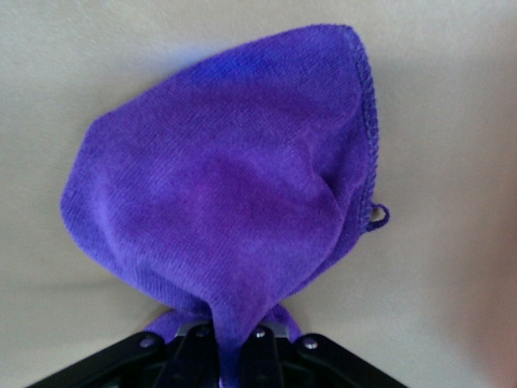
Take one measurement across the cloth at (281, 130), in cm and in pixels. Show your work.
Physical span ≈ 12.7 cm
Opposite edges: (134, 286), (362, 46)
Span in the image = sqrt((362 - 134)^2 + (286 - 46)^2) = 331 px
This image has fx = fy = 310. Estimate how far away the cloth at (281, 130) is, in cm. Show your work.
Depth = focal length * physical span / span in the image = 310 * 12.7 / 331 = 11.9 cm
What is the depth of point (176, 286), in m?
0.119
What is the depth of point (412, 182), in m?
0.153
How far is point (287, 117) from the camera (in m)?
0.116
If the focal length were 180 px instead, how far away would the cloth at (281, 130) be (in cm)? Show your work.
Depth = focal length * physical span / span in the image = 180 * 12.7 / 331 = 6.9 cm
